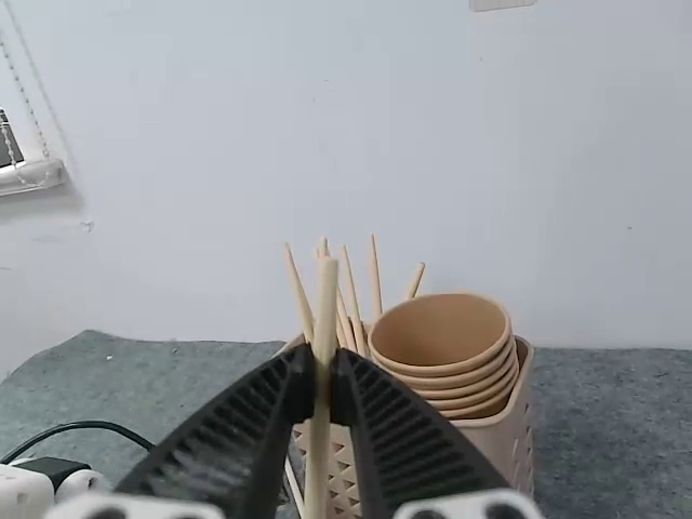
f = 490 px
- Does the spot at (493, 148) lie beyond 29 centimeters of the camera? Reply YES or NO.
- YES
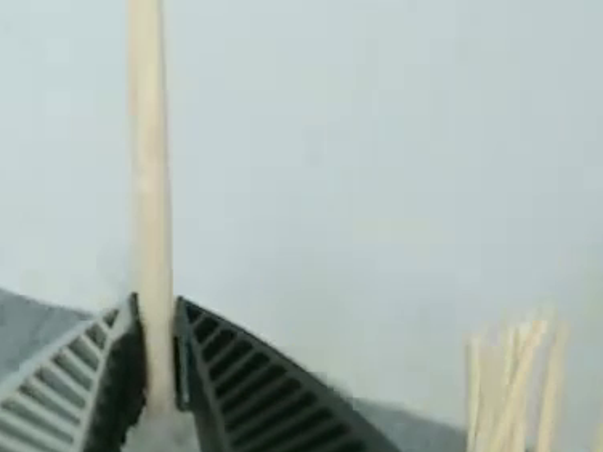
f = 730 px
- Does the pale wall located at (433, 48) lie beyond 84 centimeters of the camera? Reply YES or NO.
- NO
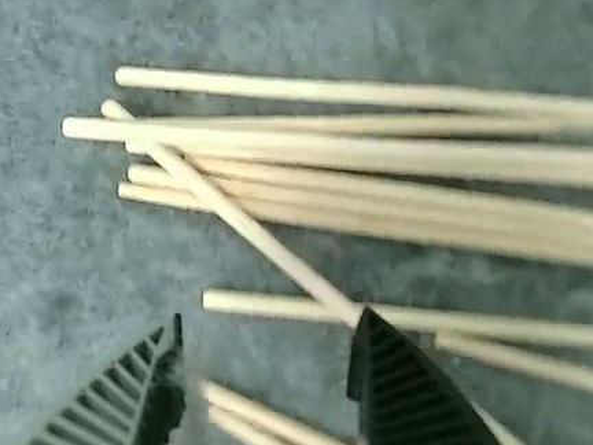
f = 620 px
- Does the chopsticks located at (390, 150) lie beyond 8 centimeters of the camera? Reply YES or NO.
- YES
